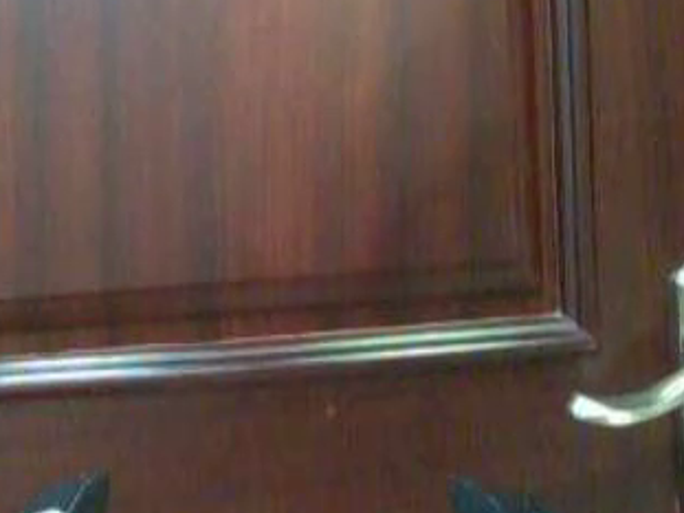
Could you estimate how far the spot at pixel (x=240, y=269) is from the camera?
It's 43.6 cm away.
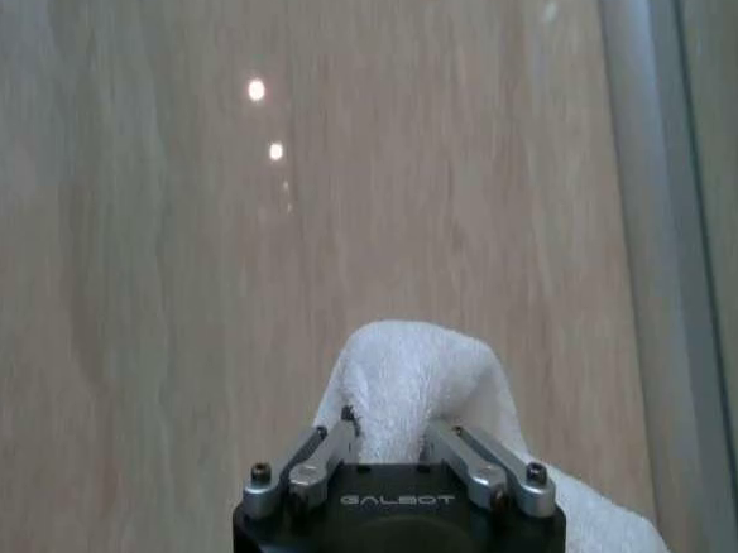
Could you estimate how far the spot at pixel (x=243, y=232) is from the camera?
It's 29.2 cm away.
